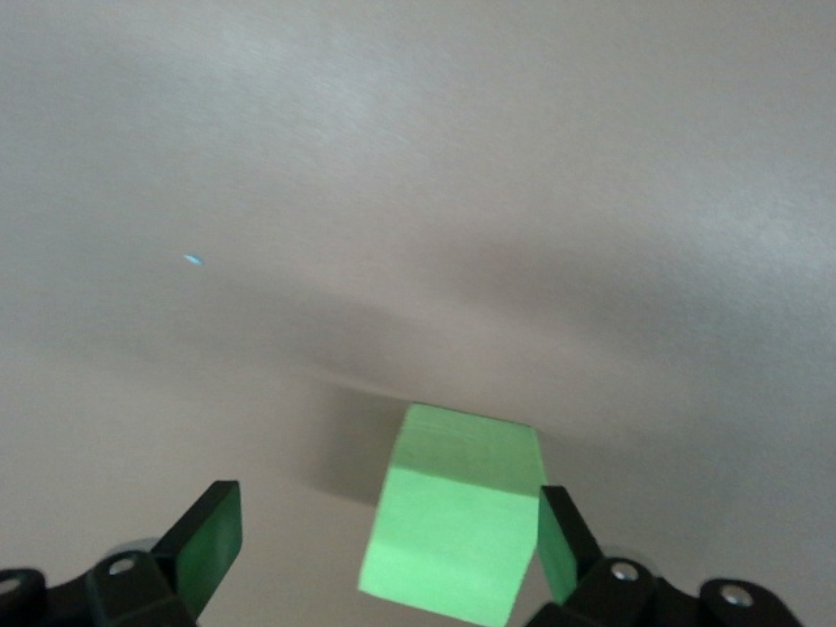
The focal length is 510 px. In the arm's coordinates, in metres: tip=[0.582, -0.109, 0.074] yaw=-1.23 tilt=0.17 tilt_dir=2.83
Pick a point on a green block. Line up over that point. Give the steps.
Green block: pixel (457, 515)
Spot straight below the gripper: (399, 476)
Error right in the image ≈ 0.021 m
Error up in the image ≈ -0.015 m
Image right, in the arm's axes = (cos(yaw), sin(yaw)) = (cos(-1.23), sin(-1.23)) = (0.334, -0.942)
Image up, in the arm's axes = (-sin(yaw), cos(yaw)) = (0.942, 0.334)
Move = error right · image right + error up · image up = 0.021 · (0.334, -0.942) + (-0.015) · (0.942, 0.334) = (-0.007, -0.025) m
Goal = tip + move = (0.582, -0.109) + (-0.007, -0.025) = (0.575, -0.134) m
Length of the move = √((-0.007)² + (-0.025)²) = 0.026 m
Already lined up (within 0.02 m)? 0.026 ≥ 0.02, so no
